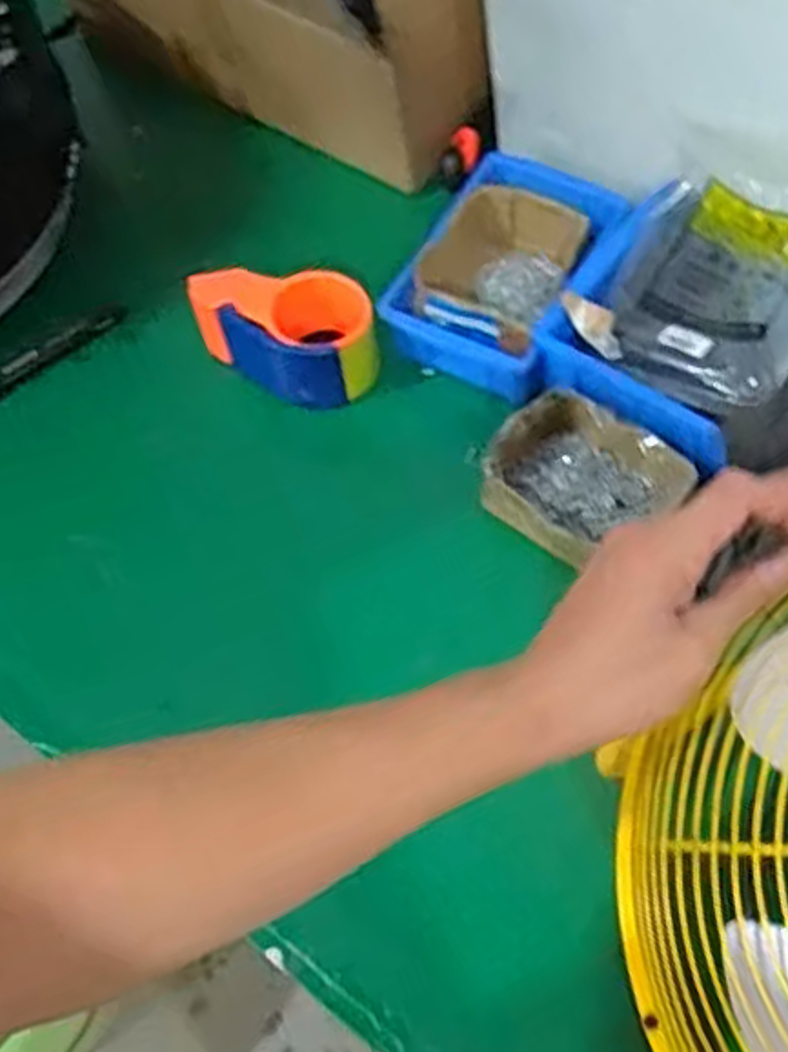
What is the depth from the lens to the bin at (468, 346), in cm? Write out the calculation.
Edge pixels: (547, 166), (439, 374)
True size across the view: about 19.2 cm
Size in pixels = sqrt((547 - 439)^2 + (374 - 166)^2) = 234 px
Focal length: about 1080 px
Depth = focal length * true size / size in pixels = 1080 * 19.2 / 234 = 88.6 cm
